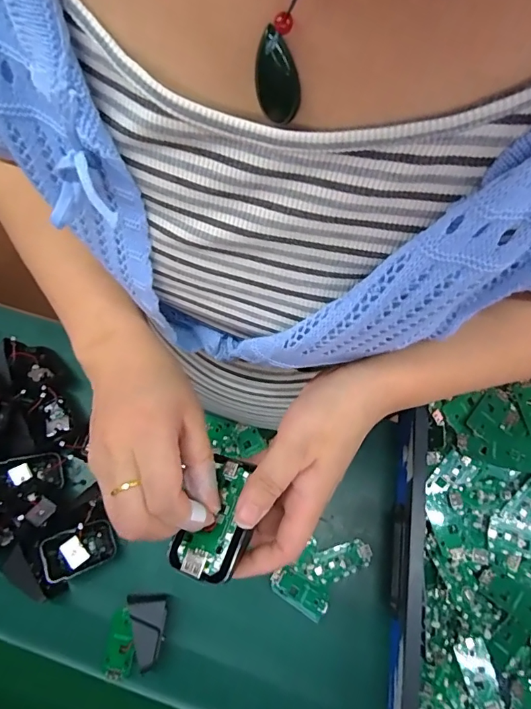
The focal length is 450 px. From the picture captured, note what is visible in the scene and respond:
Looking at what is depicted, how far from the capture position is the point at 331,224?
0.656ft

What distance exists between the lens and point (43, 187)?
0.24m

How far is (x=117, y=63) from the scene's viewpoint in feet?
0.56

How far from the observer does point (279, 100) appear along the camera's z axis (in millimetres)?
165

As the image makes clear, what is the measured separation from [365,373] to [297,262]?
7.8 centimetres

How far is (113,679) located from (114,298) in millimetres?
406

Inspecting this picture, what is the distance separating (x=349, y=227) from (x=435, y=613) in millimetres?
404

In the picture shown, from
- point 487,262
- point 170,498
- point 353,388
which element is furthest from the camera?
point 353,388

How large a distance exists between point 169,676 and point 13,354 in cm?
39.6

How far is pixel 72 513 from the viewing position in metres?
0.49

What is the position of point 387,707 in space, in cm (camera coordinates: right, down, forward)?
(12.0, 34.9, 44.5)

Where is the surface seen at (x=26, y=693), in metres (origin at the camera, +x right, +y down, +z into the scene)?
(-0.307, 0.434, 0.579)

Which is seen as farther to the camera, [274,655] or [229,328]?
[274,655]

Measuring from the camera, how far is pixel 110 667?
460 mm

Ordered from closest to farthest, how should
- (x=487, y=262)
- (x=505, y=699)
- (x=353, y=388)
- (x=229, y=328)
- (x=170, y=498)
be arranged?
(x=487, y=262) < (x=170, y=498) < (x=353, y=388) < (x=229, y=328) < (x=505, y=699)

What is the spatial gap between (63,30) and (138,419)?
0.550 feet

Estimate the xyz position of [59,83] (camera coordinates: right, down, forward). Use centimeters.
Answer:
(-8.0, -10.5, 17.5)

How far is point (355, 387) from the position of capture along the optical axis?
252 millimetres

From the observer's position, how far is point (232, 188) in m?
0.20

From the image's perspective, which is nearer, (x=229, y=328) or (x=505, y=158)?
(x=505, y=158)

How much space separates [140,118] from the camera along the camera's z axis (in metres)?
0.19

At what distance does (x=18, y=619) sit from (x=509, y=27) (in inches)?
24.54
